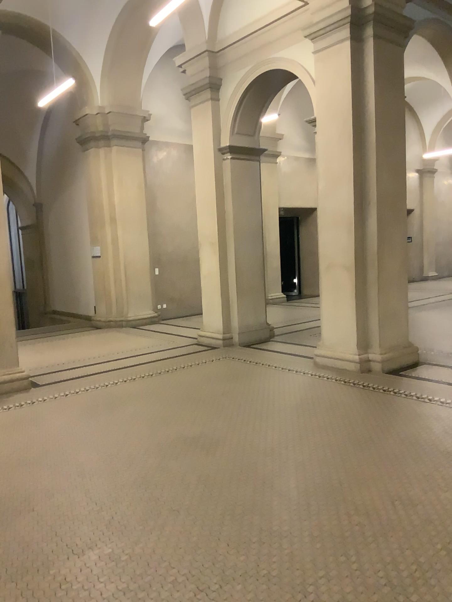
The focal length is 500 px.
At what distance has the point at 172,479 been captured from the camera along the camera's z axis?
343 cm

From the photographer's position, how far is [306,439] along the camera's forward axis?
3988 mm

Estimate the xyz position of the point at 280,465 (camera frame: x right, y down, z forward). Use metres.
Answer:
(0.39, 1.22, 3.55)

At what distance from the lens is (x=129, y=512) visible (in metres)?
3.03

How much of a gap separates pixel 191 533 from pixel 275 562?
20.6 inches

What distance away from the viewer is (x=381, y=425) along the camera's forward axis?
13.8ft

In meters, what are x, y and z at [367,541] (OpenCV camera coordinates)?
(0.74, 1.29, 2.61)

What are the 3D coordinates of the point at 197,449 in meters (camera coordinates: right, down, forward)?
(-0.21, 1.21, 3.92)

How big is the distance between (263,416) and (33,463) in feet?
6.49

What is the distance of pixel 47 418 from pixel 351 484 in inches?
117

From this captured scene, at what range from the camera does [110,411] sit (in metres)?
4.89

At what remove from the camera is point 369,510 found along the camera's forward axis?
290 centimetres

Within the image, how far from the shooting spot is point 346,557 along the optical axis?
2.49m

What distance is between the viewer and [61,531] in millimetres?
2867

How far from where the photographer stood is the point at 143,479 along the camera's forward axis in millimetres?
3449
